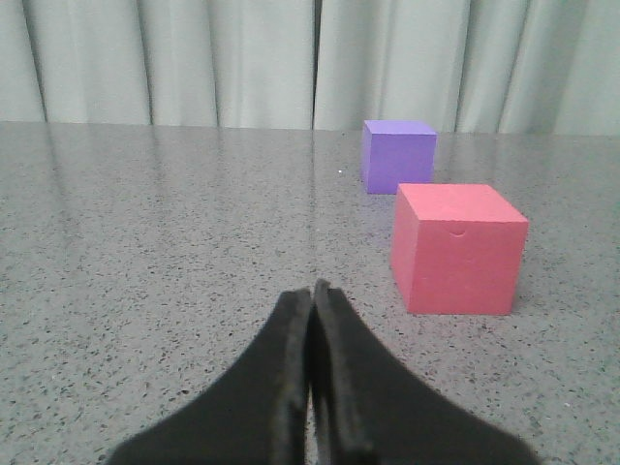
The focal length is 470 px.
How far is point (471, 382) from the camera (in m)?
0.229
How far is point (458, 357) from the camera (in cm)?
24.5
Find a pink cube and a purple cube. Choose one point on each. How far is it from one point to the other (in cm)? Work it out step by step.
Pink cube: pixel (459, 232), depth: about 25.9 cm
Purple cube: pixel (397, 147), depth: about 44.7 cm
Difference across the image: about 7.1 cm
Depth difference = 44.7 - 25.9 = 18.8 cm
Straight-line distance = sqrt(difference across the image^2 + depth difference^2) = sqrt(7.1^2 + 18.8^2) = 20.1 cm
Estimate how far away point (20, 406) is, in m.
0.209
